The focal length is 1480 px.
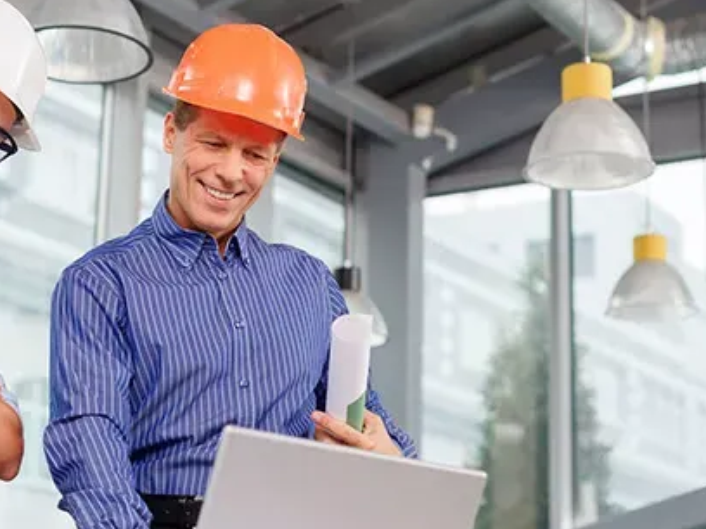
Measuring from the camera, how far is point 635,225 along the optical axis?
23.9 feet

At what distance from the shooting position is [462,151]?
7654mm

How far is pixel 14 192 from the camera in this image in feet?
18.5

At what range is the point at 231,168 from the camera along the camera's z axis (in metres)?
2.21

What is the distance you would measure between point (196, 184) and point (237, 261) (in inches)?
6.4

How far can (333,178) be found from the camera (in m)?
7.68

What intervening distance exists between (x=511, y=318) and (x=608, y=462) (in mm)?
884

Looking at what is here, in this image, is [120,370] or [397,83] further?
[397,83]

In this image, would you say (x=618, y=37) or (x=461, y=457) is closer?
(x=618, y=37)

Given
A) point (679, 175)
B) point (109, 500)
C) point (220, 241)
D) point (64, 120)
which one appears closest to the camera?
point (109, 500)

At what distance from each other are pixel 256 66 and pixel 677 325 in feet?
16.9

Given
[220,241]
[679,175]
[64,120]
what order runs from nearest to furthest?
[220,241] → [64,120] → [679,175]

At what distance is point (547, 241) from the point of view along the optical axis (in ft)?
24.7

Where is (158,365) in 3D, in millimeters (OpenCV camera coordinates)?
(-287, 149, 2166)

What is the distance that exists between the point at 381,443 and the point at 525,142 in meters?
5.62

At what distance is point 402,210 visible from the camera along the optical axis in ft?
25.2

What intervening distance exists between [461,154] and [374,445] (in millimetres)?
5652

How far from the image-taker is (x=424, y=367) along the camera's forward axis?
25.0 feet

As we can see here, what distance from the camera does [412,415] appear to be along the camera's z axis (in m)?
7.49

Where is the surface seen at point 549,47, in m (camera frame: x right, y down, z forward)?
(0.97, -1.08, 7.41)

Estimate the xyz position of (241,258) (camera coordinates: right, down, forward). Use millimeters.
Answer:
(-178, -10, 2349)

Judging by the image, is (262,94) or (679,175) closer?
(262,94)

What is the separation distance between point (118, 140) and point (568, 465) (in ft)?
8.91
